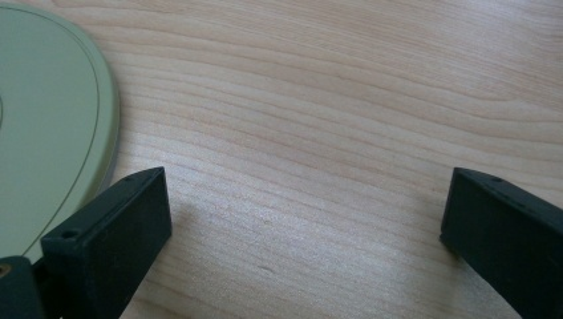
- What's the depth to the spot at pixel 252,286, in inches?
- Somewhere near 3.5 inches.
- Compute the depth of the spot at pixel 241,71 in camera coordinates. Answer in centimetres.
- About 12.7 centimetres.
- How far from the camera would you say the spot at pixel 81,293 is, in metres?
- Depth: 0.054 metres.
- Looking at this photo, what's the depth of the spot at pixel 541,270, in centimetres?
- It's roughly 5.6 centimetres from the lens.
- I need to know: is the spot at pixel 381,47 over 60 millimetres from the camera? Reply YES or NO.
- YES
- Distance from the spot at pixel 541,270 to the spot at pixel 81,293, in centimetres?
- That's roughly 8.8 centimetres.
